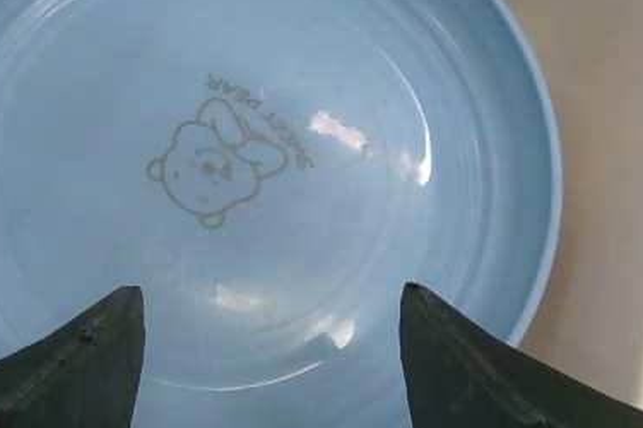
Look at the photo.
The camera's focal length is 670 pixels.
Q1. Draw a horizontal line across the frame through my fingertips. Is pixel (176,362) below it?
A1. Yes.

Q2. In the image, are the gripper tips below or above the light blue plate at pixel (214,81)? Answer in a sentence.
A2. The gripper tips appear below the light blue plate at pixel (214,81) in the image.

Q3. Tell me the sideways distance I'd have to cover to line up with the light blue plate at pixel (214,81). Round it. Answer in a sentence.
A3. For the fingers to line up with the light blue plate at pixel (214,81), the hand should shift 2 centimeters left.

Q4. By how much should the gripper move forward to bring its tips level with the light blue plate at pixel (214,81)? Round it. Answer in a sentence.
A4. The fingertips would draw level with the light blue plate at pixel (214,81) after a forward move of 9 centimeters.

